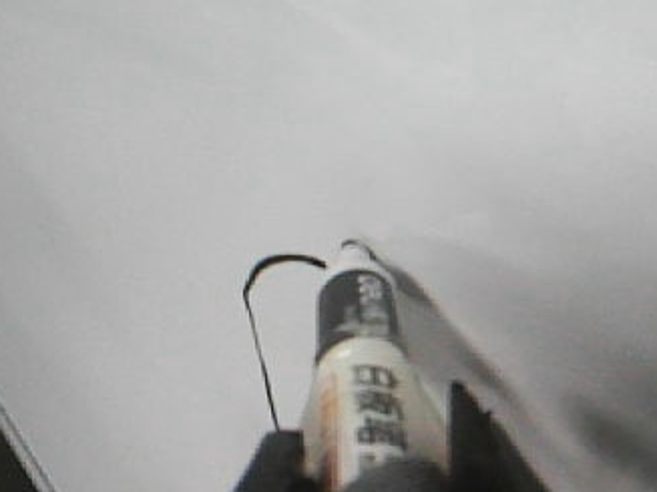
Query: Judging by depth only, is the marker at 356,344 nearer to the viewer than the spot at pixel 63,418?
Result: yes
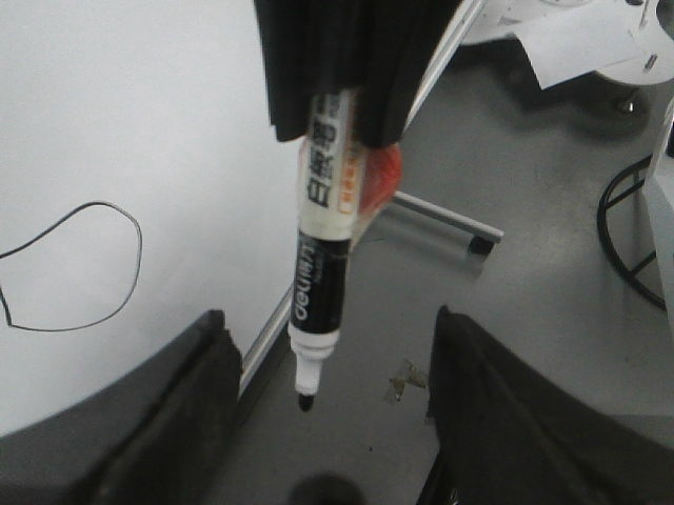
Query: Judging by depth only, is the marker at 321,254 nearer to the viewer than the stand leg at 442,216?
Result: yes
